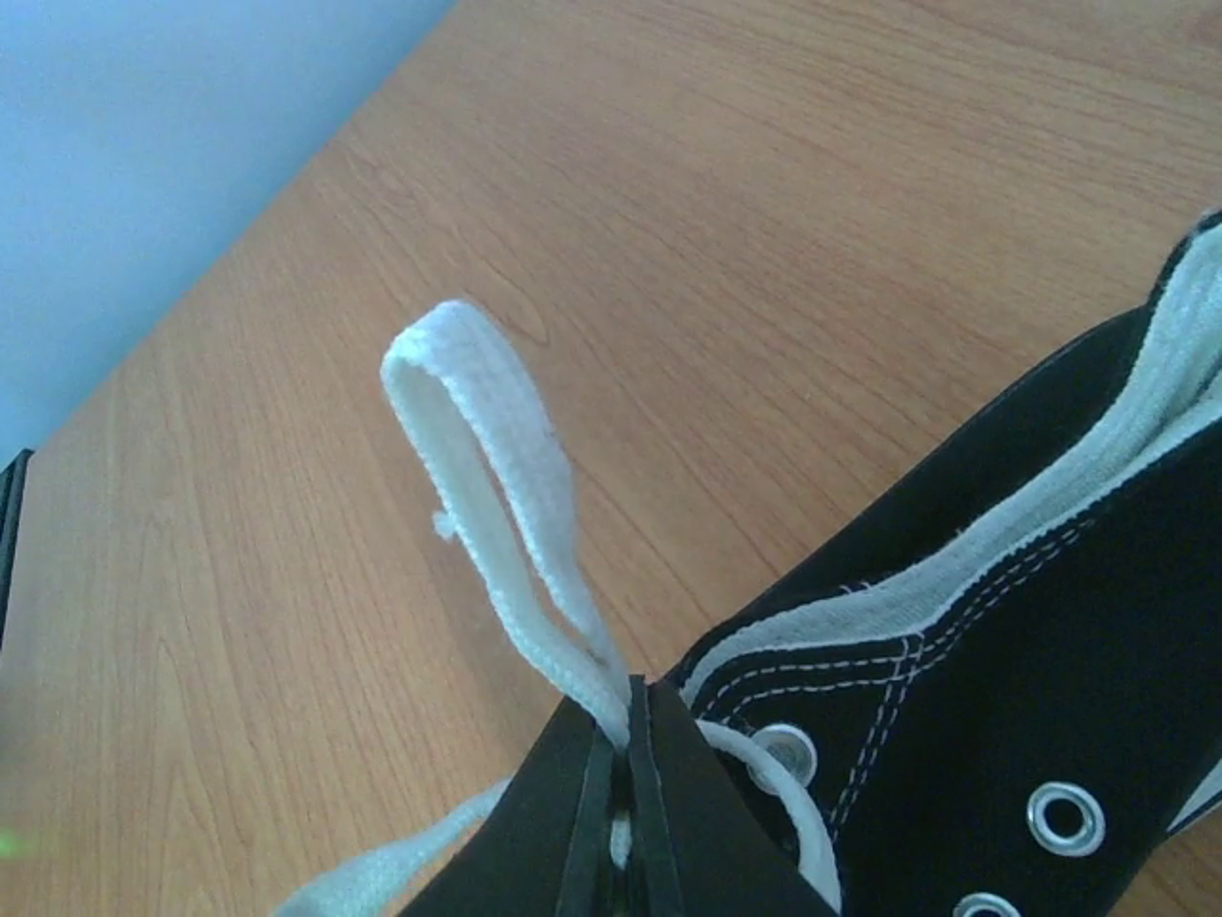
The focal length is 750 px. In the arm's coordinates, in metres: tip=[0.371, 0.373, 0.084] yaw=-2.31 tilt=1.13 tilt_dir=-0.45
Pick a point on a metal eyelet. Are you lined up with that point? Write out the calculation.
Metal eyelet: at (1083, 839)
Going straight down, the gripper lands at: (620, 722)
Gap right in the picture ≈ 0.046 m
Gap up in the picture ≈ -0.012 m
Picture right, in the arm's axes = (cos(yaw), sin(yaw)) = (cos(-2.31), sin(-2.31)) = (-0.674, -0.739)
Picture up, in the arm's axes = (-sin(yaw), cos(yaw)) = (0.739, -0.674)
Move = gap right × picture right + gap up × picture up = 0.046 × (-0.674, -0.739) + (-0.012) × (0.739, -0.674) = (-0.040, -0.026) m
Goal = tip + move = (0.371, 0.373) + (-0.040, -0.026) = (0.331, 0.347) m
Distance to move = √((-0.040)² + (-0.026)²) = 0.048 m
Lined up (within 0.02 m)? 0.048 ≥ 0.02, so no
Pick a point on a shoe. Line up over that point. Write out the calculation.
Shoe: at (961, 721)
Going straight down, the gripper lands at: (620, 722)
Gap right in the picture ≈ 0.036 m
Gap up in the picture ≈ 0.003 m
Picture right, in the arm's axes = (cos(yaw), sin(yaw)) = (cos(-2.31), sin(-2.31)) = (-0.674, -0.739)
Picture up, in the arm's axes = (-sin(yaw), cos(yaw)) = (0.739, -0.674)
Move = gap right × picture right + gap up × picture up = 0.036 × (-0.674, -0.739) + 0.003 × (0.739, -0.674) = (-0.022, -0.029) m
Goal = tip + move = (0.371, 0.373) + (-0.022, -0.029) = (0.349, 0.344) m
Distance to move = √((-0.022)² + (-0.029)²) = 0.036 m
Lined up before moving (within 0.02 m)? 0.036 ≥ 0.02, so no
